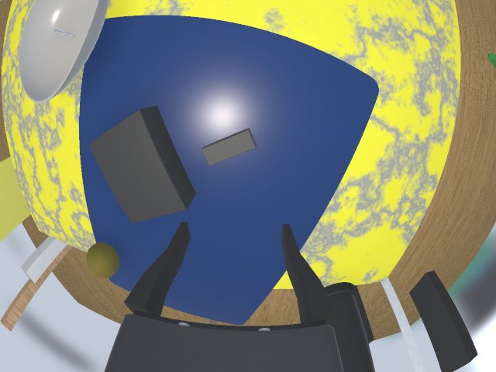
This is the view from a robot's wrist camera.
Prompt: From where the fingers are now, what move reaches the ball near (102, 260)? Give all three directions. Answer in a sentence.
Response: In gripper coordinates, the offset from the fingertips to the ball near (102, 260) is 23.5 cm left, 13.0 cm down and 5.1 cm forward.

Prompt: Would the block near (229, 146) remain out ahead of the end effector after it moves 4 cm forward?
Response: Yes

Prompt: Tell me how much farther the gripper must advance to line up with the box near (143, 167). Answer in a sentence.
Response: Counting only the direction the gripper points, the box near (143, 167) is ahead of the jaw tips by 5.6 cm.

